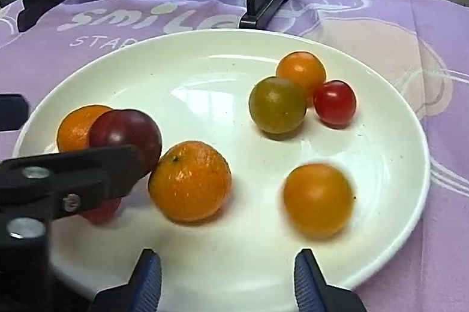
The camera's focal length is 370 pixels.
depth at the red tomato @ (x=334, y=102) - 0.24m
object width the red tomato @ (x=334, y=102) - 0.03m
